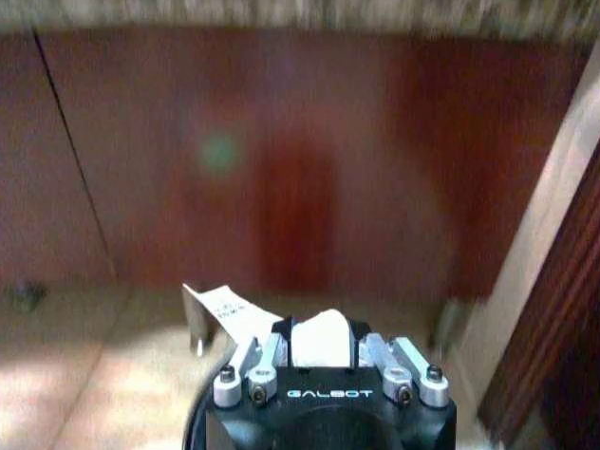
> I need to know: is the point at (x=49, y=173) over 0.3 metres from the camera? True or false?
True
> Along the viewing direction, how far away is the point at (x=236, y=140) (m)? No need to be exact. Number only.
0.49
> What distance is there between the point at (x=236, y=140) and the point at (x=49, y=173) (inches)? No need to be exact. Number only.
13
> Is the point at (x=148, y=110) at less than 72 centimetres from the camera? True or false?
True
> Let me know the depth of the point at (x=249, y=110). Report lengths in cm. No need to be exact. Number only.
47
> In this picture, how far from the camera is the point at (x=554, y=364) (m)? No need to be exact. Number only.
0.48
